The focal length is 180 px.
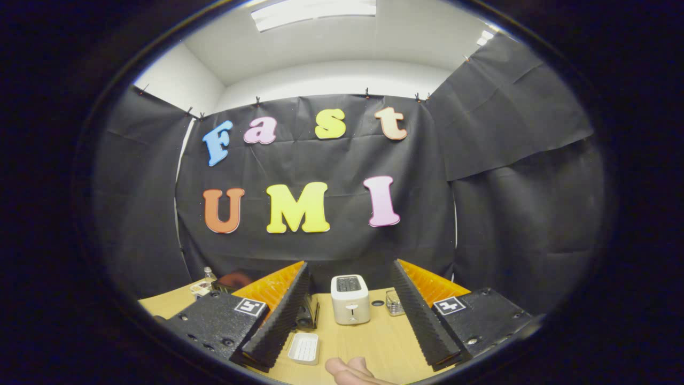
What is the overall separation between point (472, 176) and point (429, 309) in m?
0.934

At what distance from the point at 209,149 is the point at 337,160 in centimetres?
90.5

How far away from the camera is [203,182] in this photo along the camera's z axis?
0.839 m

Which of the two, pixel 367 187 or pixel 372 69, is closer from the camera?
pixel 367 187

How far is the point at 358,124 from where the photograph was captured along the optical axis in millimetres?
1006

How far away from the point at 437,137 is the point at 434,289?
1.184 m

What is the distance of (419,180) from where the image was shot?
94.0 centimetres

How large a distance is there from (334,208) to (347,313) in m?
0.596

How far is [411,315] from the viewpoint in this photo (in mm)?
81

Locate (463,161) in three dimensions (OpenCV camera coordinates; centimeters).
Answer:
(66.5, -22.2, 77.3)

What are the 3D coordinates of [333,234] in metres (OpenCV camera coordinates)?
(-0.056, 0.227, 0.885)

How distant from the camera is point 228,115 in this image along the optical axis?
36.63 inches

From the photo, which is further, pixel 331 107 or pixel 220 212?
pixel 331 107

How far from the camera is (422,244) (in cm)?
87.0

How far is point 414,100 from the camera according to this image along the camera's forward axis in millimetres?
1055

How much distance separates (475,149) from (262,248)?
51.13 inches

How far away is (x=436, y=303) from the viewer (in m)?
0.065

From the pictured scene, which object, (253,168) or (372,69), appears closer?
(253,168)

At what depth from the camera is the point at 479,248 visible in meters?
0.648

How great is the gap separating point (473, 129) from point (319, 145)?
891 mm

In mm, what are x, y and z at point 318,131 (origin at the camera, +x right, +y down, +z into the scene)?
(-160, -450, 983)
